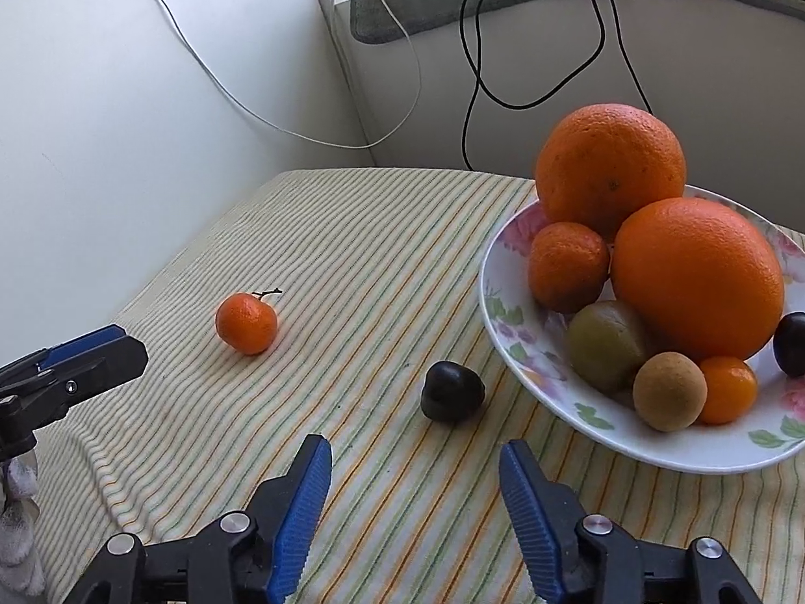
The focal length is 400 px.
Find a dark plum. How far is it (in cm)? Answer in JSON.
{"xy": [453, 391], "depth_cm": 15.2}
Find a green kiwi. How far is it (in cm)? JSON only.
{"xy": [607, 344], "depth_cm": 12.5}
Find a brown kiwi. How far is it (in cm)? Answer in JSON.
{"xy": [669, 391], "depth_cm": 10.1}
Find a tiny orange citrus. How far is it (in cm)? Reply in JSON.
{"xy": [731, 390], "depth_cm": 10.3}
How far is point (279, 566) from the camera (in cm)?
6.5
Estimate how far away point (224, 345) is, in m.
0.240
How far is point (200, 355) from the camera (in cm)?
23.8
